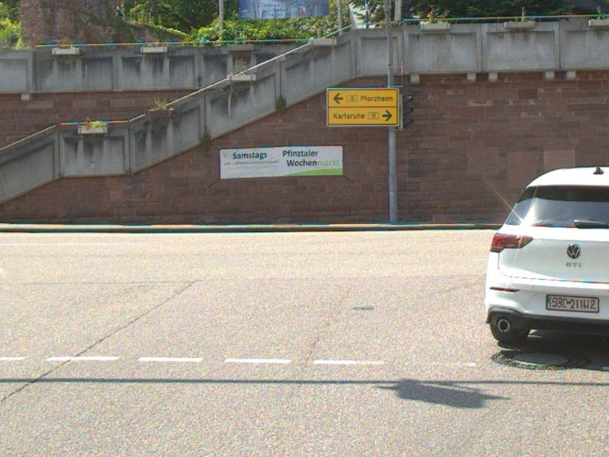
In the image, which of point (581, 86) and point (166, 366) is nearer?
point (166, 366)

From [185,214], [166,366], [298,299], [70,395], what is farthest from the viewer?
[185,214]

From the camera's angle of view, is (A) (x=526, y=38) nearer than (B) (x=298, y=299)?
No

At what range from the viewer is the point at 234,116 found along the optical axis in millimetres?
29702

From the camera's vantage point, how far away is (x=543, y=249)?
307 inches

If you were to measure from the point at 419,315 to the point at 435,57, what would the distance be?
19.3 metres

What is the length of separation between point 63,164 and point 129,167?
1.88 m

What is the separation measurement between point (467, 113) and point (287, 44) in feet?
21.3

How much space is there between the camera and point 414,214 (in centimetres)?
2930

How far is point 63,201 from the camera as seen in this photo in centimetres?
3052

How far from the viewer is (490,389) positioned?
7.25m

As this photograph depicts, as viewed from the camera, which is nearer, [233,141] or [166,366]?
[166,366]

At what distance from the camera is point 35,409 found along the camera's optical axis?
22.1 feet

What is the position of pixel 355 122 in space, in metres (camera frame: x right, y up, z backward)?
(1.41, 2.82, -28.76)

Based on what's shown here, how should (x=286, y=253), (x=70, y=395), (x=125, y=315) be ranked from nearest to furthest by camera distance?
(x=70, y=395) → (x=125, y=315) → (x=286, y=253)

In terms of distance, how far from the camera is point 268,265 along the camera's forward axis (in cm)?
1540

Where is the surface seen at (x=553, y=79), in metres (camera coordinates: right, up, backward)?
(7.07, 4.03, -28.76)

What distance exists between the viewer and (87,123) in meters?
30.0

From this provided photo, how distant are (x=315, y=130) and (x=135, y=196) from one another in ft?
17.9

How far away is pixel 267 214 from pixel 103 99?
22.8 feet

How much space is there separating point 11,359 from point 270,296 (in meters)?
3.87

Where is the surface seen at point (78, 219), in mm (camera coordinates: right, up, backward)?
(-6394, 264, -30495)

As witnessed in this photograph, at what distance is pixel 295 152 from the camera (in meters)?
29.3
